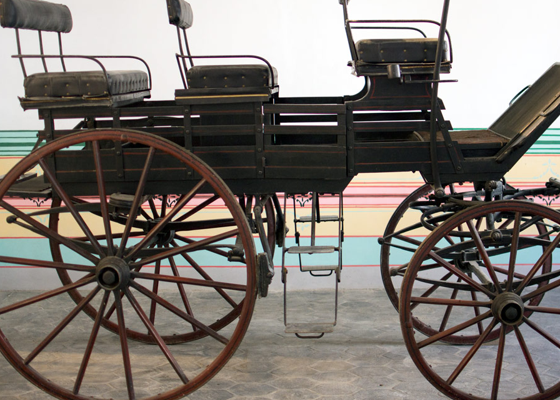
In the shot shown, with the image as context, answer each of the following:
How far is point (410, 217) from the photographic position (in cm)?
530

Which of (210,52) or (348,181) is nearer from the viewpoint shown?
(348,181)

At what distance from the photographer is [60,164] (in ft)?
10.9

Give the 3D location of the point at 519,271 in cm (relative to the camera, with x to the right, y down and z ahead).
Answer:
(172, 52, 518)

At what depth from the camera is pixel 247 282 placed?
3.07 meters

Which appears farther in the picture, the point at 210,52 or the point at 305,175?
the point at 210,52

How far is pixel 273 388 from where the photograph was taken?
138 inches

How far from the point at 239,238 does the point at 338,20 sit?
7.51ft

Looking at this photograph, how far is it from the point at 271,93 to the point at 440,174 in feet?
2.96

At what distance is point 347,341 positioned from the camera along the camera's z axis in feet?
13.5

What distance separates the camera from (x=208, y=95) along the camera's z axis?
10.7 feet

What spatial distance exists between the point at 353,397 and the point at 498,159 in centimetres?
130

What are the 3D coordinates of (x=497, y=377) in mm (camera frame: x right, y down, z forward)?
(930, 757, 3084)

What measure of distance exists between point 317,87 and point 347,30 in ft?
6.19

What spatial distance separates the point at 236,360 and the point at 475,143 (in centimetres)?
168

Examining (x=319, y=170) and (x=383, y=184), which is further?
(x=383, y=184)

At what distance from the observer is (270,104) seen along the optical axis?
10.8ft

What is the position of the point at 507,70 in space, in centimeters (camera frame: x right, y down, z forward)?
(162, -92, 508)

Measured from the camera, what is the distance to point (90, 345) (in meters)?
3.15

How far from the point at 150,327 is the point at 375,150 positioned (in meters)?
1.28

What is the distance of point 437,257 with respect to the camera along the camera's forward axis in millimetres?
3079
